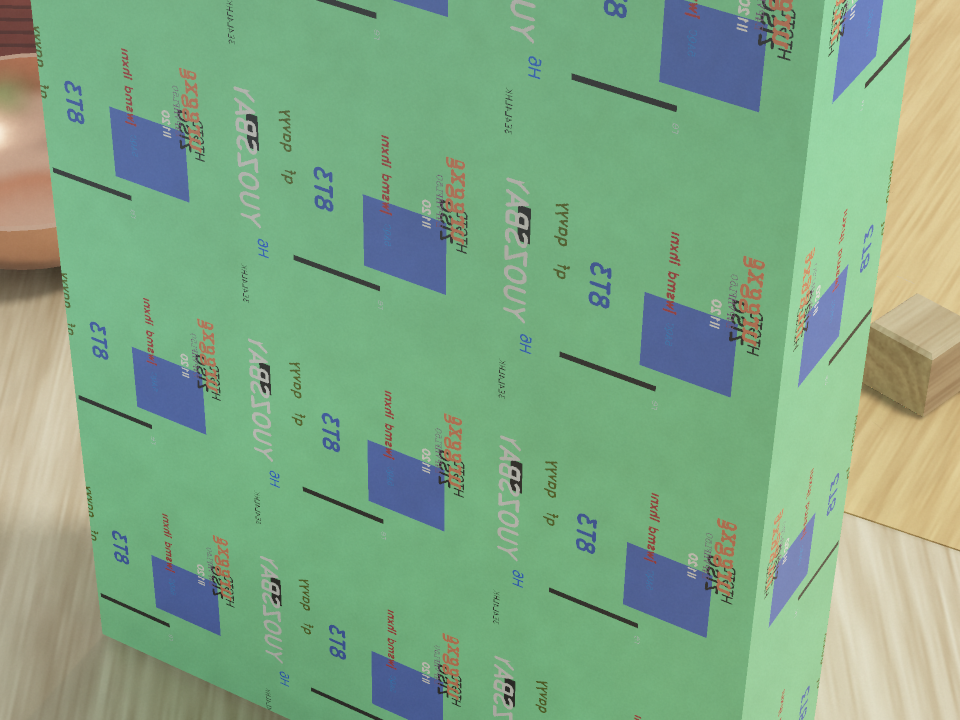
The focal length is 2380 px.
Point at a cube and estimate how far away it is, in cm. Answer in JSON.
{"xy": [915, 355], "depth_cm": 80.2}
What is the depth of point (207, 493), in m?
0.661
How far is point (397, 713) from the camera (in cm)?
66.9
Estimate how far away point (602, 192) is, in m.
0.529
